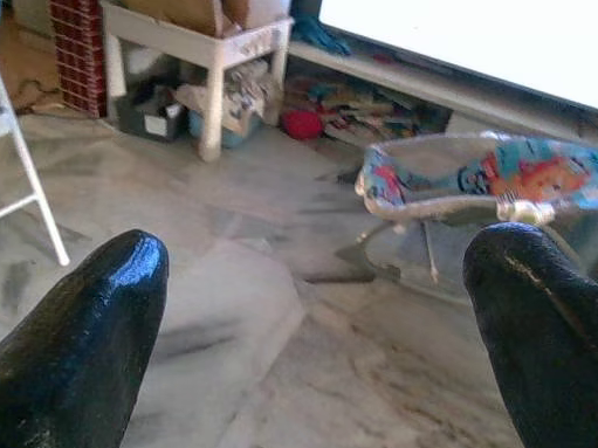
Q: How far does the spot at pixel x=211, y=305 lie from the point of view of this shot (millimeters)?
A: 1083 mm
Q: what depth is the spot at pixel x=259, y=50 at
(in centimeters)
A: 157.5 cm
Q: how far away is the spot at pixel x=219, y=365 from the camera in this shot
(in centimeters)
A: 96.0 cm
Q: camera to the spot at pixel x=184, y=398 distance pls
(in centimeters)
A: 89.2 cm
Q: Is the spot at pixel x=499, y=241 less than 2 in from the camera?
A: nope
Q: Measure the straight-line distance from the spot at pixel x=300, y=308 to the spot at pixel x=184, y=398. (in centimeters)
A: 34.7 cm
